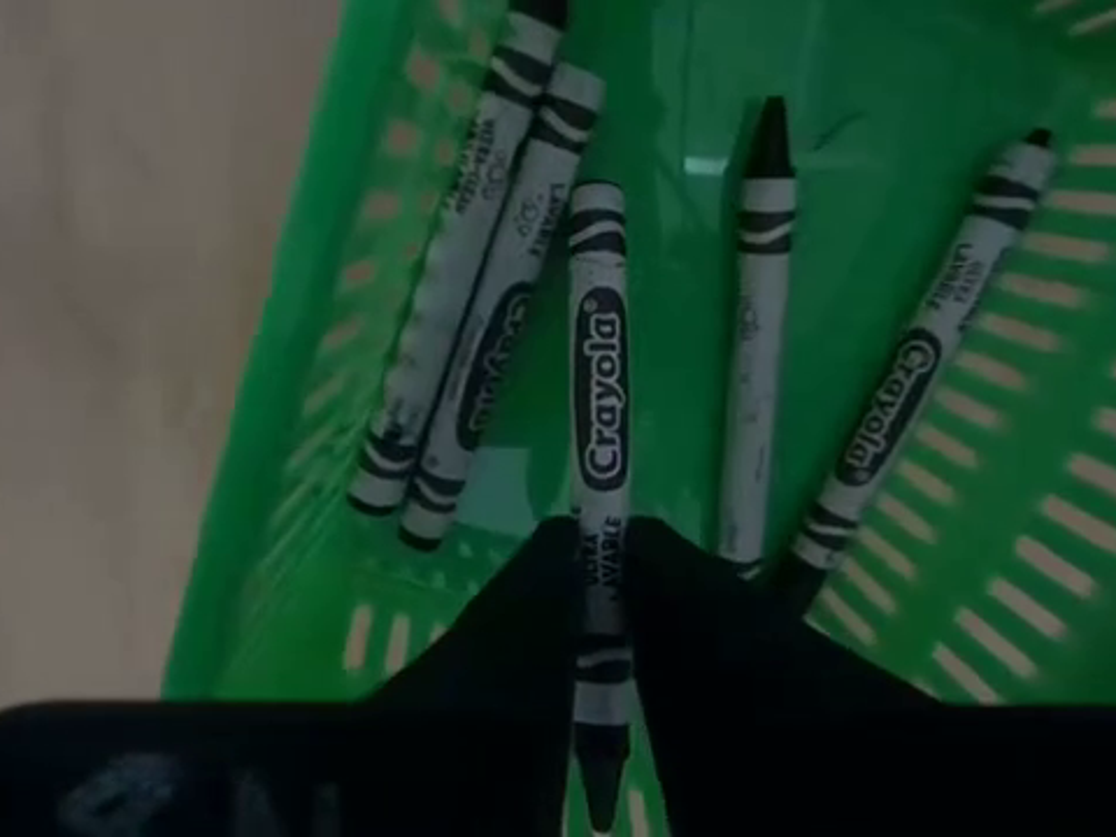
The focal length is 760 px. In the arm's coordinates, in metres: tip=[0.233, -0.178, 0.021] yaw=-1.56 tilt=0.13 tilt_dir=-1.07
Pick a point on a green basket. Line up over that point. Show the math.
Green basket: pixel (1056, 556)
Spot straight below the gripper: (579, 492)
Error right in the picture ≈ 0.061 m
Error up in the picture ≈ 0.002 m
Picture right, in the arm's axes = (cos(yaw), sin(yaw)) = (cos(-1.56), sin(-1.56)) = (0.011, -1.000)
Picture up, in the arm's axes = (-sin(yaw), cos(yaw)) = (1.000, 0.011)
Move = error right × picture right + error up × picture up = 0.061 × (0.011, -1.000) + 0.002 × (1.000, 0.011) = (0.003, -0.061) m
Target = tip + move = (0.233, -0.178) + (0.003, -0.061) = (0.236, -0.239) m
Distance to move = √(0.003² + (-0.061)²) = 0.061 m
Lined up already (within 0.02 m)? 0.061 ≥ 0.02, so no
